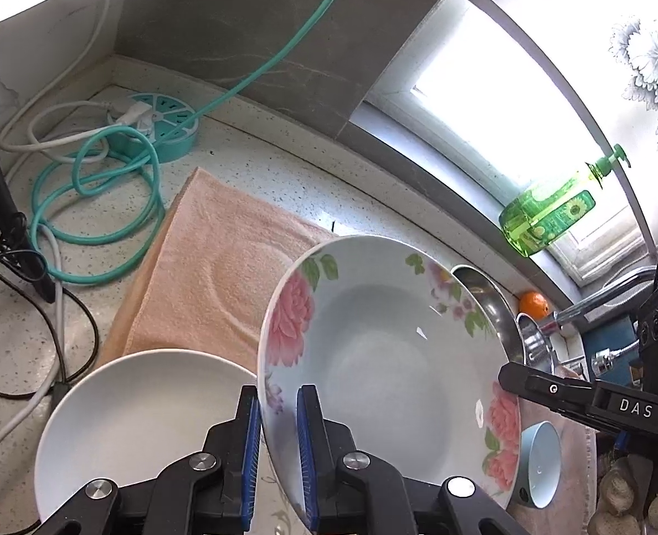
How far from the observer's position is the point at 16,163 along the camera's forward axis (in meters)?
0.23

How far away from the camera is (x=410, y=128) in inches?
21.42

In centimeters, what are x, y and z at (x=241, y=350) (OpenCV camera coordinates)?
(-6.4, 6.1, 24.2)

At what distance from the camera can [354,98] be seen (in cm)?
41.5

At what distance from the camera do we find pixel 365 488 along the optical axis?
0.07m

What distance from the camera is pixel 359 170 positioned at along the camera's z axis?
486 mm

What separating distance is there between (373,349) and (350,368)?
0.067 ft

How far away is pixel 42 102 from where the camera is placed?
0.24 meters

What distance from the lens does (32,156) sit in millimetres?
254

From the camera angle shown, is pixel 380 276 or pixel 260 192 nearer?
pixel 380 276

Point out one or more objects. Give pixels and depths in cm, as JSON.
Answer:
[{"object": "green soap bottle", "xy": [558, 211], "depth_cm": 46.7}, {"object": "peach towel", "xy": [207, 265], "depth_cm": 26.6}, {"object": "rose plate", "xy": [374, 359], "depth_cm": 18.1}, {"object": "plain white plate", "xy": [137, 420], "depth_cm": 17.2}]

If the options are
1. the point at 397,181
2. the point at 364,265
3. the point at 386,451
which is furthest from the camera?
the point at 397,181

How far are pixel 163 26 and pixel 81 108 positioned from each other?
0.15 metres

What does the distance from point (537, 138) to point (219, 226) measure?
2.006 feet

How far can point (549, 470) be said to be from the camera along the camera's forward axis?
318 mm

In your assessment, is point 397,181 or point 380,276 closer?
point 380,276

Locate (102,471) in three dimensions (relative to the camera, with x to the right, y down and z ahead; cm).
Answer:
(-13.3, 12.1, 14.4)

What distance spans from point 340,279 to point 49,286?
223mm
